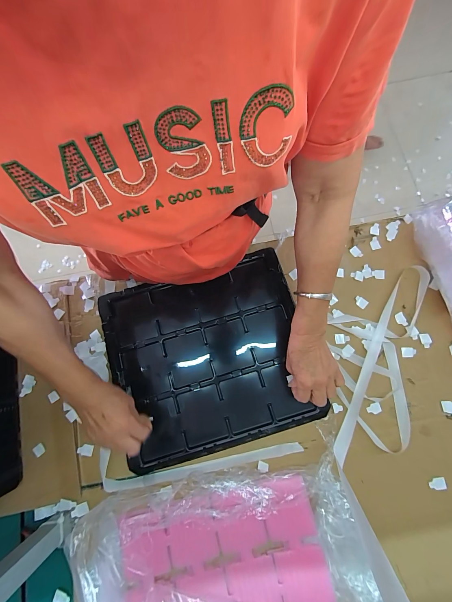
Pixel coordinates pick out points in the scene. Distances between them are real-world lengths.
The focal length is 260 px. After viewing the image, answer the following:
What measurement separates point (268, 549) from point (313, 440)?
0.188 meters

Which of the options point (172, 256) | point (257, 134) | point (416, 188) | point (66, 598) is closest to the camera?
point (257, 134)

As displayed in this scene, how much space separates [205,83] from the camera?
162mm

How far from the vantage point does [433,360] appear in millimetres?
494

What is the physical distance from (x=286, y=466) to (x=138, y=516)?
0.263 meters

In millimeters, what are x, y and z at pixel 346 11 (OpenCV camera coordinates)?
(77, -184, 165)

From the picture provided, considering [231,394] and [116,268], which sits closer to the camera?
[116,268]

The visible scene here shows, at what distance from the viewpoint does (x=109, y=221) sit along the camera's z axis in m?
0.215

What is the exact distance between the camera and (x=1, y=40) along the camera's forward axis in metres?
0.123

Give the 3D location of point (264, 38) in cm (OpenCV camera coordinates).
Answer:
(2.2, -15.0, 14.9)

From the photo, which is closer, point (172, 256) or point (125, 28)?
point (125, 28)

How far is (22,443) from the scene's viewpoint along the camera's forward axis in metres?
0.465

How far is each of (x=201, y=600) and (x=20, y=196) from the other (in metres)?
0.608

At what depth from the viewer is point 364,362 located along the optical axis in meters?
0.472

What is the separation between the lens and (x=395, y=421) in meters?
0.472

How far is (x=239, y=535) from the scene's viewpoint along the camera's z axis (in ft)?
1.412

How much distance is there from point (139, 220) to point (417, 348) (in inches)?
21.59

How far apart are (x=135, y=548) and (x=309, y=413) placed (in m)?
0.367

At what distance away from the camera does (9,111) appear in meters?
0.141

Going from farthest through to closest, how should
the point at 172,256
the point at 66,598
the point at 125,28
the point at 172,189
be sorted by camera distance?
the point at 66,598 → the point at 172,256 → the point at 172,189 → the point at 125,28

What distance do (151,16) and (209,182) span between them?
0.318ft

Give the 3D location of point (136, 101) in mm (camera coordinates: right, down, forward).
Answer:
(-55, -124, 160)

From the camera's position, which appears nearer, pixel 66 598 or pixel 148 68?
pixel 148 68
